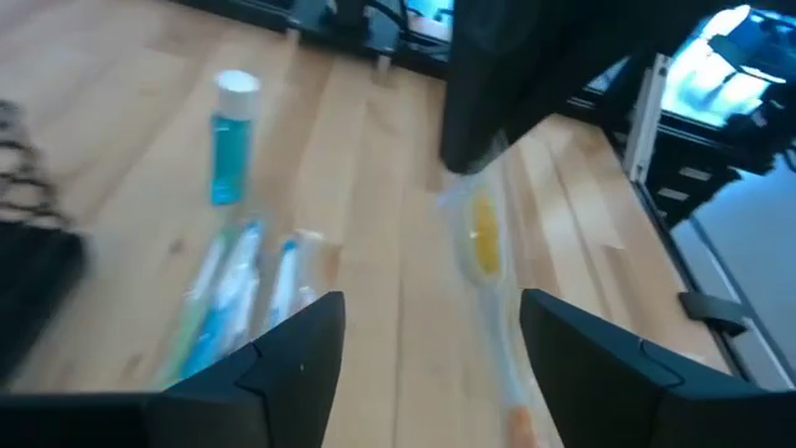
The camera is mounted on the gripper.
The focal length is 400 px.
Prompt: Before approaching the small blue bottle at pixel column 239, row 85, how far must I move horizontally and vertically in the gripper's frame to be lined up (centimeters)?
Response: Shift 10.3 centimeters left and 5.4 centimeters up.

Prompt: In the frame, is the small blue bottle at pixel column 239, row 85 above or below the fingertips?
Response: The small blue bottle at pixel column 239, row 85 appears above the fingertips in the frame.

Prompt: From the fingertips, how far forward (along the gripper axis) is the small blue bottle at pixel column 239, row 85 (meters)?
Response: Approximately 0.148 meters.

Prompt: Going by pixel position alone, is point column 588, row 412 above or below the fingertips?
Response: Point column 588, row 412 appears below the fingertips in the picture.

